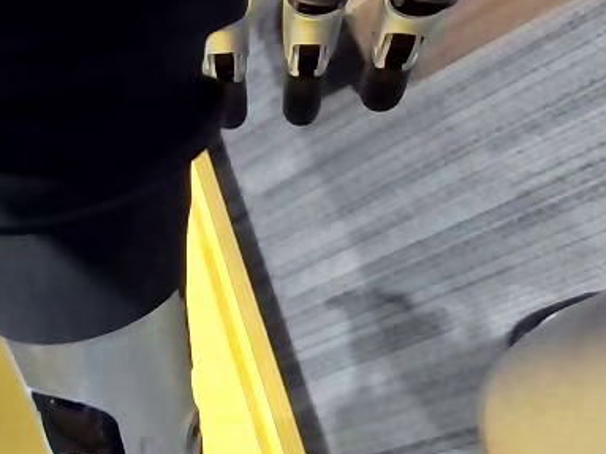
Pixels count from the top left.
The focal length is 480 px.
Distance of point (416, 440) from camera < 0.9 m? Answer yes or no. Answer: yes
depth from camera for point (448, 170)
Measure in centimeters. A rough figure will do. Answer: 63 cm
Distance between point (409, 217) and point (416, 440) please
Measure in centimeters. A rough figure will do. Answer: 26 cm
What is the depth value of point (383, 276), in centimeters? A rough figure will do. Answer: 63 cm
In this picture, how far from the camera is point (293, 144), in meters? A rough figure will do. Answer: 0.71 m
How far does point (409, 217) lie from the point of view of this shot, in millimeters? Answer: 632 mm
